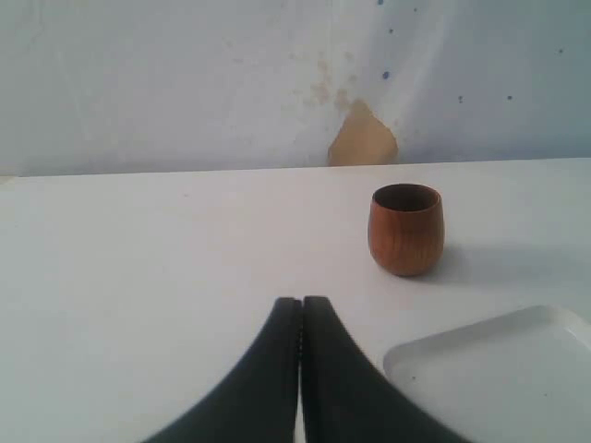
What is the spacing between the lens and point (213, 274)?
474mm

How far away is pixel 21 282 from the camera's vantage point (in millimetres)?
485

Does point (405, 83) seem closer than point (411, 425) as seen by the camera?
No

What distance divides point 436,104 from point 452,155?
95 mm

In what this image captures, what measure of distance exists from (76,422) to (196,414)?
0.343 metres

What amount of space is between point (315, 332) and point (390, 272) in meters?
0.370

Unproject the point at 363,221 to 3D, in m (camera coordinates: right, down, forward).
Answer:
(0.084, 0.025, 0.549)

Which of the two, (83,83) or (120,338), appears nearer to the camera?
(120,338)

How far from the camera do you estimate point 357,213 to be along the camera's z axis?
1.855 feet

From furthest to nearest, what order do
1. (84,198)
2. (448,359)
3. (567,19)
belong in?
1. (84,198)
2. (567,19)
3. (448,359)

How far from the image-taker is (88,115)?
70.3cm

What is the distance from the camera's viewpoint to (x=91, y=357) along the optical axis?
0.393 m

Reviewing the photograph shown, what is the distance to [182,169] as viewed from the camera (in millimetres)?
752

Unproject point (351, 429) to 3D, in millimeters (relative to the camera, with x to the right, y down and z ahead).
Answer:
(8, 31, 62)

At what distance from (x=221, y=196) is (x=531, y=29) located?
460mm

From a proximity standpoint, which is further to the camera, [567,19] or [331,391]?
[567,19]

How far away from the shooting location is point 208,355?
1.252 ft

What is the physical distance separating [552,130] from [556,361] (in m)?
0.434

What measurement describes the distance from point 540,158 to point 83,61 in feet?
2.258

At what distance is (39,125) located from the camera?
0.715 metres

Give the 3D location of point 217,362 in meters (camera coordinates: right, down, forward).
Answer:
(-0.062, 0.132, 0.374)

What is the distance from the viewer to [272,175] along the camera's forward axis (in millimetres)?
691

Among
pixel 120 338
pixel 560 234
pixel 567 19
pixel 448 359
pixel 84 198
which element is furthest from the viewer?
pixel 84 198
